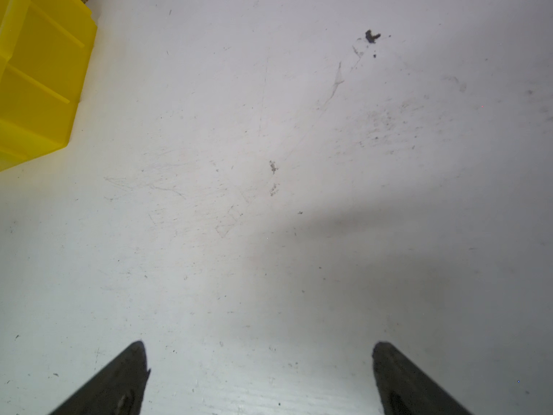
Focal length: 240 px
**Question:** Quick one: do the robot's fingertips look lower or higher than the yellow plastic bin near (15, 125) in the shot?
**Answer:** Lower

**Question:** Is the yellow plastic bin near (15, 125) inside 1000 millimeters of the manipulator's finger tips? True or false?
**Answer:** True

